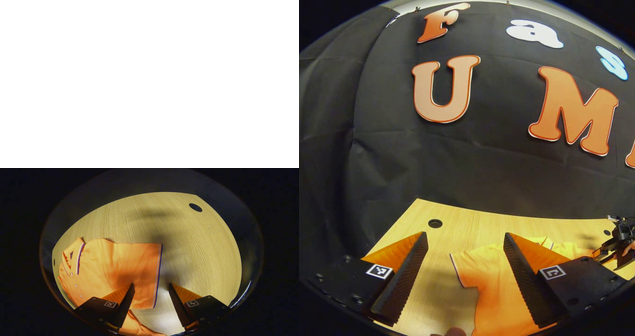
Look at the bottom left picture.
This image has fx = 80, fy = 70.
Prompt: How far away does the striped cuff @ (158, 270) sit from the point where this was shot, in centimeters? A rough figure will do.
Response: Somewhere near 14 cm.

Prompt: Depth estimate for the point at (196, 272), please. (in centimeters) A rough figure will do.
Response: Around 13 cm.

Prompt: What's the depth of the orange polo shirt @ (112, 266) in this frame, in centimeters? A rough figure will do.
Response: Roughly 14 cm from the viewpoint.

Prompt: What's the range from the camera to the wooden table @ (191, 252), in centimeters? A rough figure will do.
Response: That's 14 cm.

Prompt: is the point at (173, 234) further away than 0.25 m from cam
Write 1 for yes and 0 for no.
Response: 0

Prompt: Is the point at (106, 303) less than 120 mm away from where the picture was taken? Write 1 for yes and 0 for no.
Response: 1

